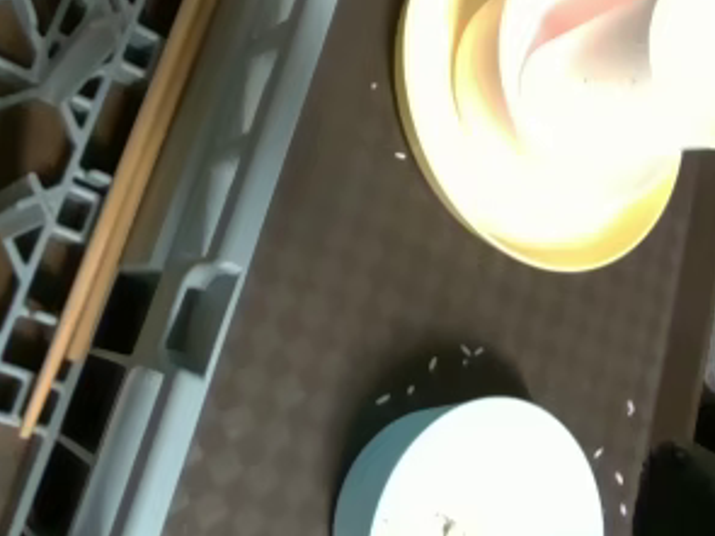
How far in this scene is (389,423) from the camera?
0.361m

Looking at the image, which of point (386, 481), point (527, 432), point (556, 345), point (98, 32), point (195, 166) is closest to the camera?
point (98, 32)

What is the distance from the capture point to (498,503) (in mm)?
376

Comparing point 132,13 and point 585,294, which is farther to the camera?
point 585,294

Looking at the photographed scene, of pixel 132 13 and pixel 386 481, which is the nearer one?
pixel 132 13

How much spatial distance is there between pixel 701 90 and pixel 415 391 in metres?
0.177

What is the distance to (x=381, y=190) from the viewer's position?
362 millimetres

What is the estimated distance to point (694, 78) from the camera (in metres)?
0.343

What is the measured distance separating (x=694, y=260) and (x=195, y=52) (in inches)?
12.53

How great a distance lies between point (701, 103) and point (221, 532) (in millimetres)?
264

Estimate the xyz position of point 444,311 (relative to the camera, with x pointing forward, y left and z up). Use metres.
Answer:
(0.379, -0.039, -0.020)

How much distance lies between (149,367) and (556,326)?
24.4 centimetres

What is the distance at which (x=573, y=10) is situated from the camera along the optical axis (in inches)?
14.51

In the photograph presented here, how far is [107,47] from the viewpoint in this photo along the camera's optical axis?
0.795 ft

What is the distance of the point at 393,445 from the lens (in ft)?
1.116

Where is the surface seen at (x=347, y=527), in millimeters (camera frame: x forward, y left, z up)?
(335, 5, -106)

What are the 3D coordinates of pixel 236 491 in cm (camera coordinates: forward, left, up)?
(32.0, 5.0, -8.9)

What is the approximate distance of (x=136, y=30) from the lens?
0.953 feet

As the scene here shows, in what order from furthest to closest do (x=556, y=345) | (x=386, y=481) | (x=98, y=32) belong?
1. (x=556, y=345)
2. (x=386, y=481)
3. (x=98, y=32)

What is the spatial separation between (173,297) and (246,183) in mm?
42

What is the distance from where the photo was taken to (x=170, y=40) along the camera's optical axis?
295 millimetres

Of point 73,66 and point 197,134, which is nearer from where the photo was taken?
point 73,66

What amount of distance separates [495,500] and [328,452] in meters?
0.085
